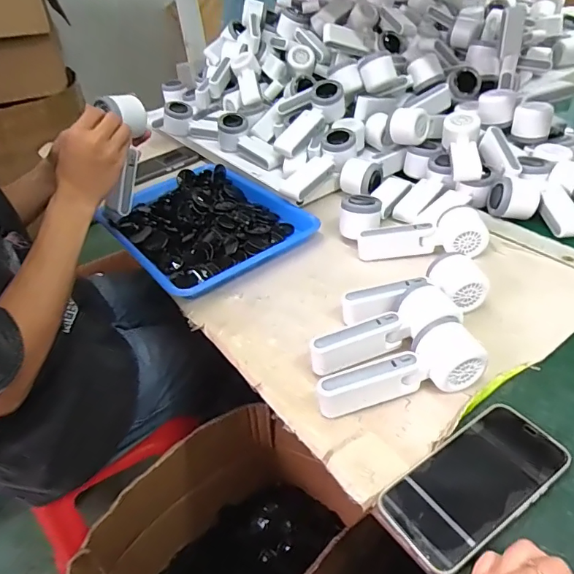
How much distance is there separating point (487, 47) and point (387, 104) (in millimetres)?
325

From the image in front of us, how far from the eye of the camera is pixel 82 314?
743 mm

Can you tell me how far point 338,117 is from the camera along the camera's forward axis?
0.87m

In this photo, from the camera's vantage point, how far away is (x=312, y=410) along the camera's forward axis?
18.46 inches

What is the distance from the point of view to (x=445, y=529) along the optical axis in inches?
14.27

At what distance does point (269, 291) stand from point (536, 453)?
1.187 ft

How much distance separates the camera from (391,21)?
3.387 ft

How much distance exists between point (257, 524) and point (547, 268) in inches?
28.39

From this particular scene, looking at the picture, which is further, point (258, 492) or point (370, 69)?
point (258, 492)

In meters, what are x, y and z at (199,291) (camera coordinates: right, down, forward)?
(-0.116, 0.005, 0.614)

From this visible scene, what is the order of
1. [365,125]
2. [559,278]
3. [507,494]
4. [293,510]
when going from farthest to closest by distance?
[293,510]
[365,125]
[559,278]
[507,494]

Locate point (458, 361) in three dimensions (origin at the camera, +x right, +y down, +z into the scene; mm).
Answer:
(166, 73, 452)

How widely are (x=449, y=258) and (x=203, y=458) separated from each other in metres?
0.55

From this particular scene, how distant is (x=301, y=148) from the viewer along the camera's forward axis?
0.82 metres

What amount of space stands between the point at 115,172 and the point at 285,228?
268mm

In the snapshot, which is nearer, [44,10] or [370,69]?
[370,69]

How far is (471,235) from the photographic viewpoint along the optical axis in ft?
2.02

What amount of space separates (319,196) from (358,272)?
8.06 inches

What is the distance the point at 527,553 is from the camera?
0.32 meters

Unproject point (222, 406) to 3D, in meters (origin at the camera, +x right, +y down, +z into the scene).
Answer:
(-0.131, 0.241, 0.943)

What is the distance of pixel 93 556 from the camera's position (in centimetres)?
68.7

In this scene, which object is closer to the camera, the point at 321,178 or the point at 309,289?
the point at 309,289

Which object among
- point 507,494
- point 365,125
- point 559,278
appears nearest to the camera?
point 507,494
